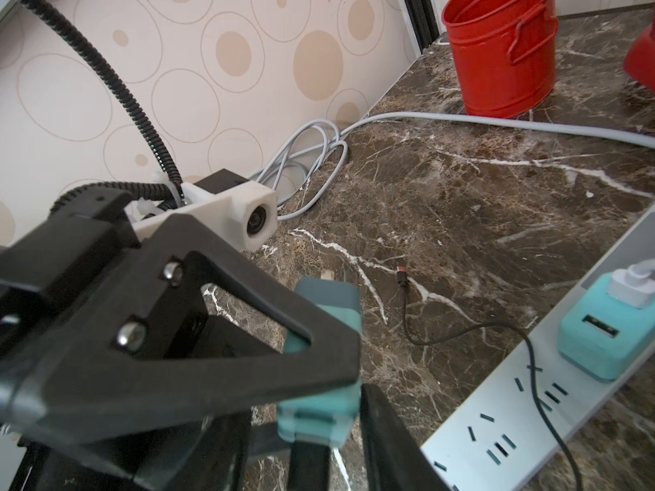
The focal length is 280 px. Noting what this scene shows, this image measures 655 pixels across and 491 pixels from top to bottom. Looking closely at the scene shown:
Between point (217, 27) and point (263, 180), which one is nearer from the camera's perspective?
point (217, 27)

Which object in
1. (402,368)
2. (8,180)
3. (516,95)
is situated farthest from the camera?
(8,180)

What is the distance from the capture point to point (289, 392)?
7.3 centimetres

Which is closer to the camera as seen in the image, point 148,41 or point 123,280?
point 123,280

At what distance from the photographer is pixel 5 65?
0.313 m

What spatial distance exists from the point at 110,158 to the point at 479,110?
536 millimetres

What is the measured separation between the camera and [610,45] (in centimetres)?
32.1

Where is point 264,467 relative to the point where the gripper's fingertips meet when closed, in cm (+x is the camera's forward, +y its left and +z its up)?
(17.9, 5.7, -16.0)

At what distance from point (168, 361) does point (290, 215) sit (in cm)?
40.4

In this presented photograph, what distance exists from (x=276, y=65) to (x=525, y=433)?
541mm

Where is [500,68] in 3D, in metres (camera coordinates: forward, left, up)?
(0.304, -0.180, 0.174)

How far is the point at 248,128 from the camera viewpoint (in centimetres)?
49.4

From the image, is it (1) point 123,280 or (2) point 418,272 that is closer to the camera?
(1) point 123,280

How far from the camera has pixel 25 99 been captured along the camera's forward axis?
1.096 feet

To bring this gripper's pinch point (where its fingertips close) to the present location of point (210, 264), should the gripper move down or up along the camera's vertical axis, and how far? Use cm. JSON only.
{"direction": "up", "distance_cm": 4.4}

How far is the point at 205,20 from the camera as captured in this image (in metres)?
0.399

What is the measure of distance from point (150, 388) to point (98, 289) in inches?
1.26

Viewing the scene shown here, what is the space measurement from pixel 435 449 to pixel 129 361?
0.202m

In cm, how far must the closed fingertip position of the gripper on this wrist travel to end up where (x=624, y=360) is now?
15.5

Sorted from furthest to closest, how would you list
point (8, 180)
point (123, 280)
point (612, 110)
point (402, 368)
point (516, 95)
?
point (8, 180)
point (516, 95)
point (612, 110)
point (402, 368)
point (123, 280)

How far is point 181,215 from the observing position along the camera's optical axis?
9.4 cm

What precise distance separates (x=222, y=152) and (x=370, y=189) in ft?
0.921

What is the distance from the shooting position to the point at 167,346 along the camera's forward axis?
81 millimetres

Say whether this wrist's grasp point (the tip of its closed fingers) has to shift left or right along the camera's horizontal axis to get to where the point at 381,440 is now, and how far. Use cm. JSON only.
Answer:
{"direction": "right", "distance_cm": 2.1}

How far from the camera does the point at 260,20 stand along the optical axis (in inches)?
17.15

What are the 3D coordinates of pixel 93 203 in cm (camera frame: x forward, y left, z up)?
(8.5, 7.8, 1.3)

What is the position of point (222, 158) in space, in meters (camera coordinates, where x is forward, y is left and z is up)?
(0.493, 0.197, 0.150)
